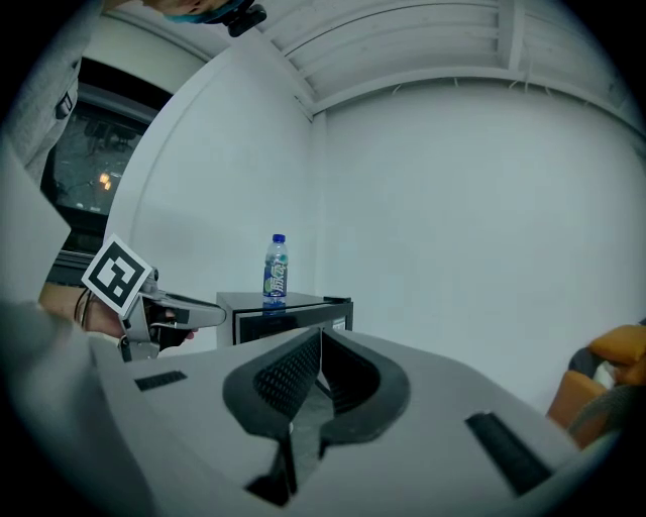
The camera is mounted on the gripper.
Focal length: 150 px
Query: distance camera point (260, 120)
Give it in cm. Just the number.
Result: 74.5
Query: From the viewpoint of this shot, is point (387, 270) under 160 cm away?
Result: yes
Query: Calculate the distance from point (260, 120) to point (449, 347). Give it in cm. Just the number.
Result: 171.8
